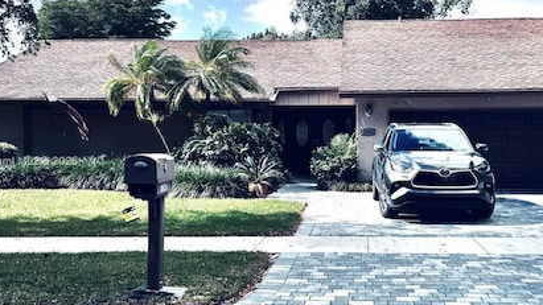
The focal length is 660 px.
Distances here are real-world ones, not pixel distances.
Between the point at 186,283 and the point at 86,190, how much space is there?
1041 cm

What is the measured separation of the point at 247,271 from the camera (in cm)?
754

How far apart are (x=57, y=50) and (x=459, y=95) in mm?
14465

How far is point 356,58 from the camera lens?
19.5 metres

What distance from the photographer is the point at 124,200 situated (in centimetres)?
1445

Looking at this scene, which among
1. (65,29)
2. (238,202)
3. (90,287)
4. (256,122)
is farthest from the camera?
(65,29)

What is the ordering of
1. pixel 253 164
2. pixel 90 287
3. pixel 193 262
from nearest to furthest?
pixel 90 287 < pixel 193 262 < pixel 253 164

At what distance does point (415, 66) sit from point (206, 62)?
5.85 meters

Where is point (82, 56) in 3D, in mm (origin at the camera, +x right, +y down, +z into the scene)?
(-6463, -3314, 23610)

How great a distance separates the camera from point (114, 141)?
21639 mm

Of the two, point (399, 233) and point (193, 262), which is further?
point (399, 233)

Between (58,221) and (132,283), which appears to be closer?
(132,283)

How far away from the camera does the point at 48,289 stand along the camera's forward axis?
22.0 feet

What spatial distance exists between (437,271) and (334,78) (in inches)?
539

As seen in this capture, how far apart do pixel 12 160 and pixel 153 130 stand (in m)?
4.23

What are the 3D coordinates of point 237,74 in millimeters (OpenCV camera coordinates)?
(-912, -2101, 18112)

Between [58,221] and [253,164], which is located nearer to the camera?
[58,221]

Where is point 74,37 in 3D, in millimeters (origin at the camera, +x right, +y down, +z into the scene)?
(-12649, -7421, 44413)

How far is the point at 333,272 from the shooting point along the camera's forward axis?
7.54 metres

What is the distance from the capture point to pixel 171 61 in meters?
18.0

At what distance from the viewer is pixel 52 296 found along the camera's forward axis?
6.44 m

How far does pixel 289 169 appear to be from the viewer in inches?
881

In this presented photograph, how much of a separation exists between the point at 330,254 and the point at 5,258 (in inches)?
159
